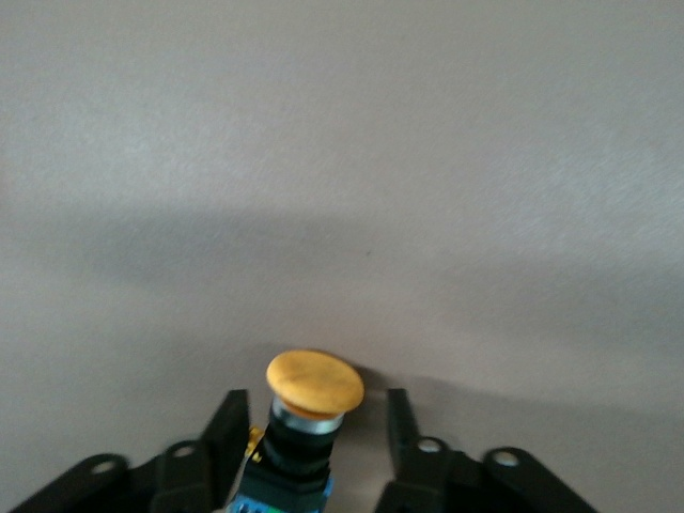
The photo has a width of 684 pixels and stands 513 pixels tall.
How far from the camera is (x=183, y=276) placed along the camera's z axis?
0.187 metres

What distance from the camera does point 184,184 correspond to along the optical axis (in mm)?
183

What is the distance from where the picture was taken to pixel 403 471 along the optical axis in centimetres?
10.3

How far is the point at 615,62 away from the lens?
0.152 meters

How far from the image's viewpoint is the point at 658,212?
0.504 ft

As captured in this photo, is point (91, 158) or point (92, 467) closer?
point (92, 467)

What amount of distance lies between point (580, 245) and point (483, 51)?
84 mm

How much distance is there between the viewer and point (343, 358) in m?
0.178

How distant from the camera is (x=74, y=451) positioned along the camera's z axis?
0.677 feet

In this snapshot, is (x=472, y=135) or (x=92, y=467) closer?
(x=92, y=467)

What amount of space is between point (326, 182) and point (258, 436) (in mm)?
108

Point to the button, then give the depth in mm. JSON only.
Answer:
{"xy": [312, 383], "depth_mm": 155}

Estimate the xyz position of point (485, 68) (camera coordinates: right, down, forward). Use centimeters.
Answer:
(5.5, -7.3, 15.9)

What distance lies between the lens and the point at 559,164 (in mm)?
158

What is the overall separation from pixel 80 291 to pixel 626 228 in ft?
0.781

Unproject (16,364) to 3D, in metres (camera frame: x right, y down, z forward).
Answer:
(-0.164, 0.053, 0.205)

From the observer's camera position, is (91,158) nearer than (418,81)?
No
